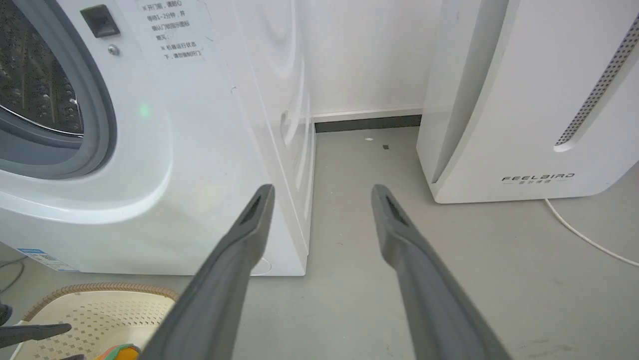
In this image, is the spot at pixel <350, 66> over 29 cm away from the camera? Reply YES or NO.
YES
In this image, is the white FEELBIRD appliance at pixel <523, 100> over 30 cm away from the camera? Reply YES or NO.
YES
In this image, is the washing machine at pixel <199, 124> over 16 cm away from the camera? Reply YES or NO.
YES
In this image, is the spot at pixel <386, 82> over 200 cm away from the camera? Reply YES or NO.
NO
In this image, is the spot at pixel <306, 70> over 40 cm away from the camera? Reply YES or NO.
YES
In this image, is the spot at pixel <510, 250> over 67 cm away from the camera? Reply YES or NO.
NO
